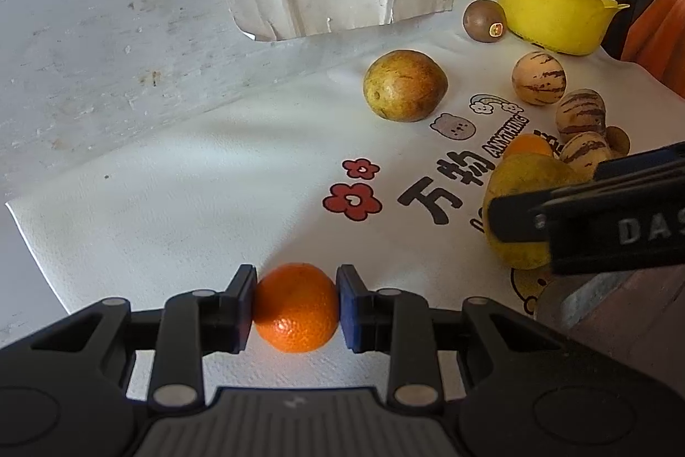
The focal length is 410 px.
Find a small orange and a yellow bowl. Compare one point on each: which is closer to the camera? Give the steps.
Small orange: pixel (296, 301), depth ≈ 13.3 cm
Yellow bowl: pixel (570, 23), depth ≈ 41.9 cm
Compare the depths: 13.3 < 41.9
Answer: small orange
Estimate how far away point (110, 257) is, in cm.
18.0
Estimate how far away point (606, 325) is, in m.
0.151
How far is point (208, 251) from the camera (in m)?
0.188
